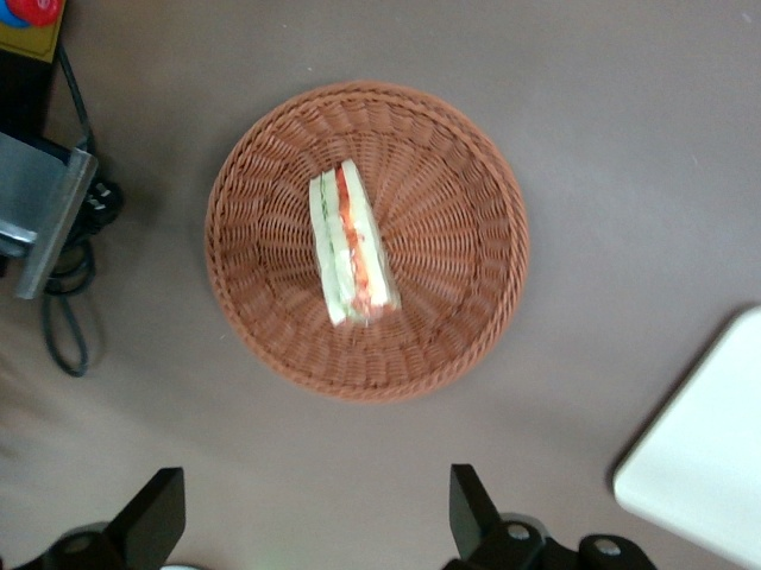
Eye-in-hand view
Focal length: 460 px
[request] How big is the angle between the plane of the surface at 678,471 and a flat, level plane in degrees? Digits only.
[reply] 1
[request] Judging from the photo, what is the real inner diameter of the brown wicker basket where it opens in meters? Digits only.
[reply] 0.277
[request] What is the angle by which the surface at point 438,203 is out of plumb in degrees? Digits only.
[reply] 85
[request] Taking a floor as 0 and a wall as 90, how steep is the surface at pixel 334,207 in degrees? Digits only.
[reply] 47
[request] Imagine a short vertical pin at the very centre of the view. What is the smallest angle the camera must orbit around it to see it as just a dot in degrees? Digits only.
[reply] 15
